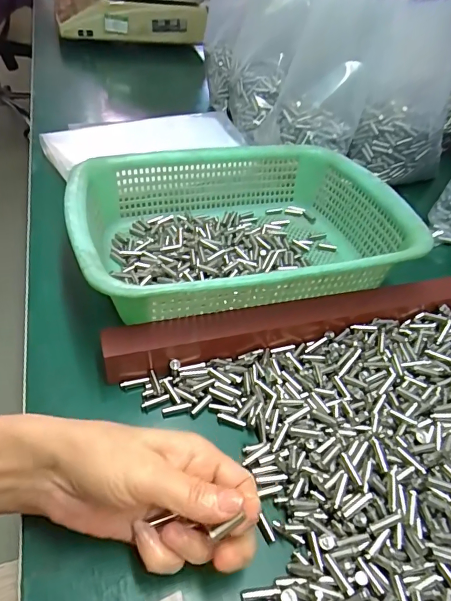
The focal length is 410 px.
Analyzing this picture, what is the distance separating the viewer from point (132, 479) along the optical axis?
199 millimetres

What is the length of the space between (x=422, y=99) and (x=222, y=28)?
374 mm

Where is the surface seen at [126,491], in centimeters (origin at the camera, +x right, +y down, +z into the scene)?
(-4.7, 9.2, 19.9)

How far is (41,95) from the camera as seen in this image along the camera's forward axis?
99.7cm

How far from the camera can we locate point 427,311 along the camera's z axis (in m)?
0.377

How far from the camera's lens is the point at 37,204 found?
1.571 feet

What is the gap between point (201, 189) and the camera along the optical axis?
472mm

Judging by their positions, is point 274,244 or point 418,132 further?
point 418,132

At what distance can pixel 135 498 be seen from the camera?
19.9 cm

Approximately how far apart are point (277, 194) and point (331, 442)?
313 millimetres

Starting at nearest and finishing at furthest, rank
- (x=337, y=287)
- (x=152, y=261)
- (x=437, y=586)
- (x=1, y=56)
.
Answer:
(x=437, y=586), (x=337, y=287), (x=152, y=261), (x=1, y=56)

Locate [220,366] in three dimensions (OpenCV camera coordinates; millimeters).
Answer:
(-4, 51, 323)

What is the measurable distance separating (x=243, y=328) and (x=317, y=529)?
0.143m

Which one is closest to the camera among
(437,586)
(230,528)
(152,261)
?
(230,528)

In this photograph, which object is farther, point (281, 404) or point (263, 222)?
point (263, 222)

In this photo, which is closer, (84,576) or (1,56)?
(84,576)

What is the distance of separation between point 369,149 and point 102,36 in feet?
2.275

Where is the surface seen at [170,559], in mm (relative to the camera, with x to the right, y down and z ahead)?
(-28, 131, 210)

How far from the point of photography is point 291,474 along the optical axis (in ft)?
0.882

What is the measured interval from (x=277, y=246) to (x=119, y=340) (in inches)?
8.84

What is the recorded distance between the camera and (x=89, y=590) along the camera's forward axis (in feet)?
0.733

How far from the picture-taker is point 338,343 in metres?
0.345

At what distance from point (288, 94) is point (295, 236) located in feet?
0.737
